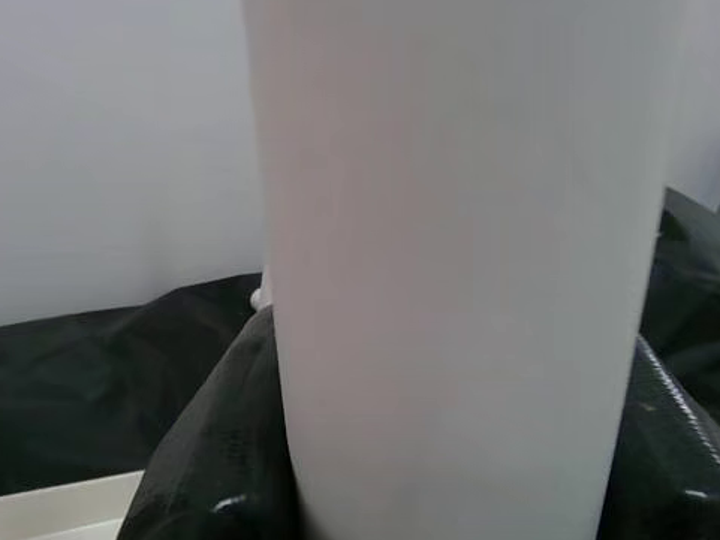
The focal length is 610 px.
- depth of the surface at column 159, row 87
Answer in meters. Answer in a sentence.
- In this image, the depth of the surface at column 159, row 87 is roughly 0.495 m.
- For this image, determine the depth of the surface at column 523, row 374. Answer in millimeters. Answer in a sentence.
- Measured from the camera, the surface at column 523, row 374 is 53 mm away.
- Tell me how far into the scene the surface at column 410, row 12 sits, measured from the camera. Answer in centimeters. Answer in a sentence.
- The distance from the camera to the surface at column 410, row 12 is 5.1 cm.
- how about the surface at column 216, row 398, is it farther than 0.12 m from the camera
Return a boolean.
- False
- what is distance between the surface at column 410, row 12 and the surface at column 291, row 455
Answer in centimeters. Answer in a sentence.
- The real-world distance between the surface at column 410, row 12 and the surface at column 291, row 455 is approximately 4.3 cm.
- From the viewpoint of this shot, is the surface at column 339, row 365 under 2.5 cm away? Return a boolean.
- False
